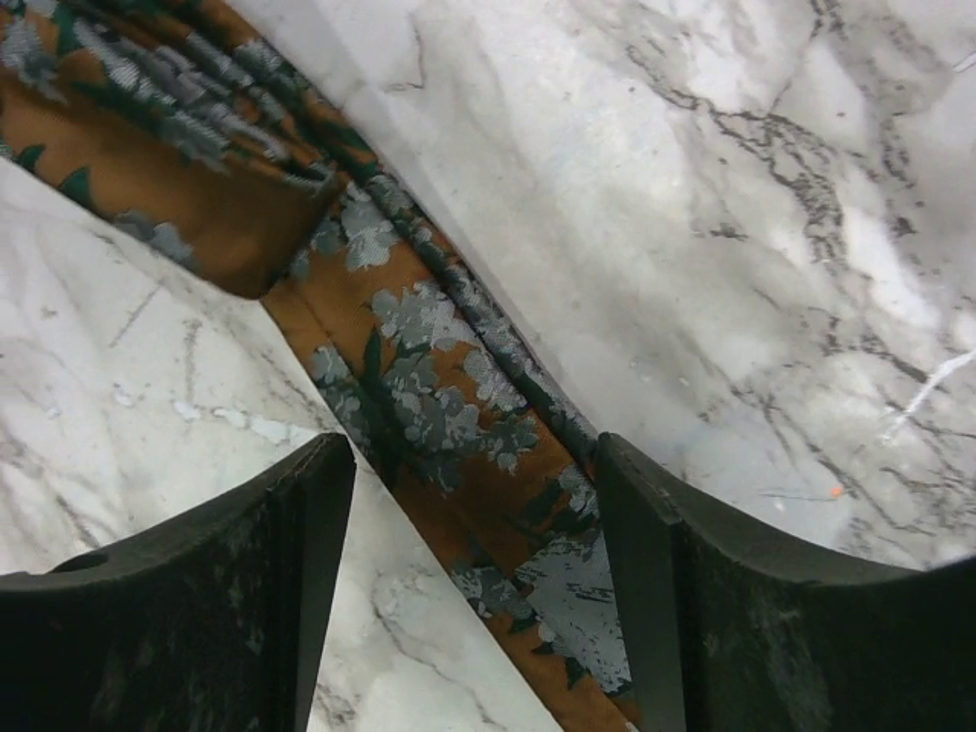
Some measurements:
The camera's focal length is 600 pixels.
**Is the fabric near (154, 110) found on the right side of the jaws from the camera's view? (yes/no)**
No

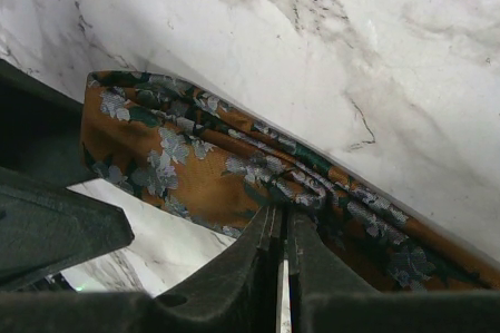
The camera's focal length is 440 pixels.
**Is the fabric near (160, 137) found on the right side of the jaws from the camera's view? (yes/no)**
No

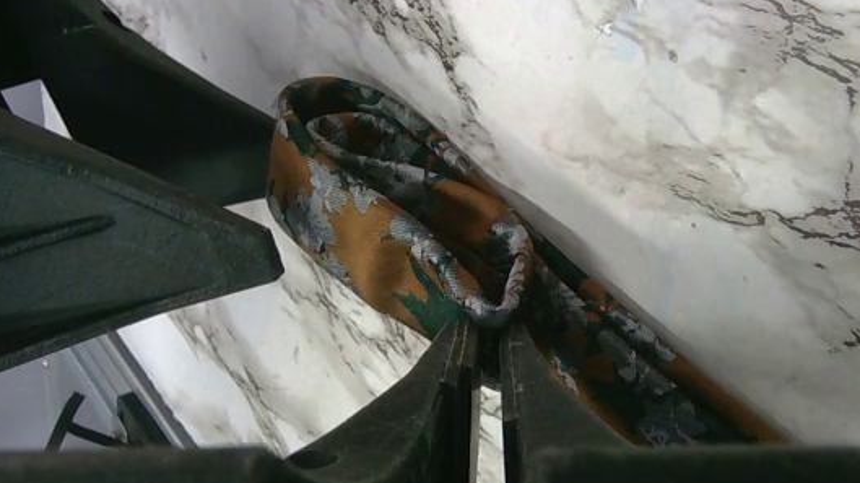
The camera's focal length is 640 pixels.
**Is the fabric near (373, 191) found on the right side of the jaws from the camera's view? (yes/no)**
No

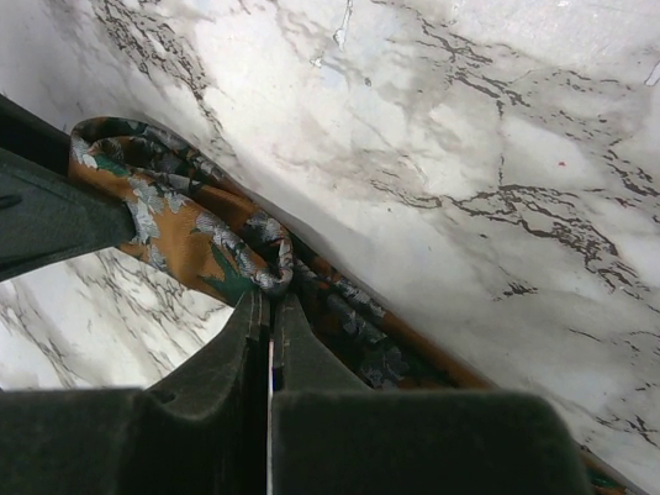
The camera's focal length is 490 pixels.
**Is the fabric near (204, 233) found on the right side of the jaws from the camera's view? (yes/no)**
No

